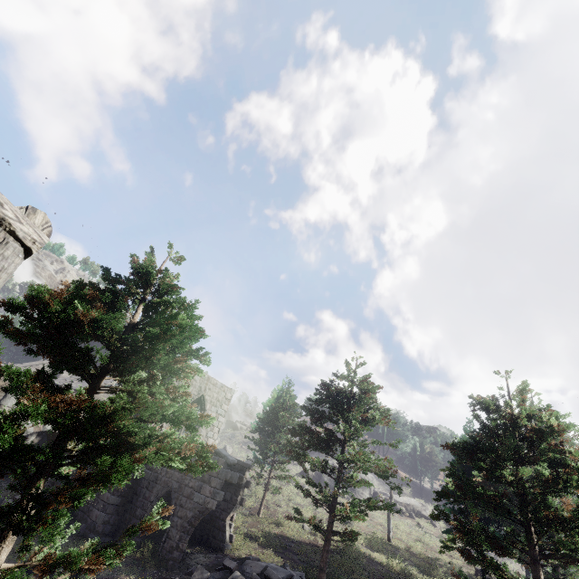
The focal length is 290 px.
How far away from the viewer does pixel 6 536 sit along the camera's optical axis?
5141 mm

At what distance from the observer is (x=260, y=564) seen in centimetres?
1282

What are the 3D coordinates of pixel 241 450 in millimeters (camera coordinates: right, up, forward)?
(-10622, -35240, 63531)

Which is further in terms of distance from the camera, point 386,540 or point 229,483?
point 386,540

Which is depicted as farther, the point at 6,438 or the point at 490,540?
the point at 490,540

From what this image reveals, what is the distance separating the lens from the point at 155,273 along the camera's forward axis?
7.29 m

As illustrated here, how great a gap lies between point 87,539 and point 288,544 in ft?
37.5

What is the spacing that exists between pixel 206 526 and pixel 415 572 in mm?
15593

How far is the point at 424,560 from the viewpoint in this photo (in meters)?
23.7

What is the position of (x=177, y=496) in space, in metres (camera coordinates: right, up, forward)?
(-5.72, -10.58, 14.81)

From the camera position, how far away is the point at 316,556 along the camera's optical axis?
57.2 ft

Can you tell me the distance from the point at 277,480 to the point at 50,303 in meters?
40.8

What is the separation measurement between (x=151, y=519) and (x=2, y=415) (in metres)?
4.22

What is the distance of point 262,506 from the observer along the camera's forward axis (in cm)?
2195

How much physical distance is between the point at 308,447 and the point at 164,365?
1195cm

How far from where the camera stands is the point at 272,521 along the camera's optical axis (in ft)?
69.5

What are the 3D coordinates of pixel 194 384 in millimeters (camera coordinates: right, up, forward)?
(-6674, -6738, 20438)

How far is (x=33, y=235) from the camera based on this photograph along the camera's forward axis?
13.0 feet

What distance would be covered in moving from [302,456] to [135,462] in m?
11.1

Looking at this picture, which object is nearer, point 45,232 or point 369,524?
point 45,232

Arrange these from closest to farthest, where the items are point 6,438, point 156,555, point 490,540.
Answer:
point 6,438, point 490,540, point 156,555

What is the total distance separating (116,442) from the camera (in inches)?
254

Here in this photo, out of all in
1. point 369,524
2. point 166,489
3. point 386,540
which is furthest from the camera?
point 369,524
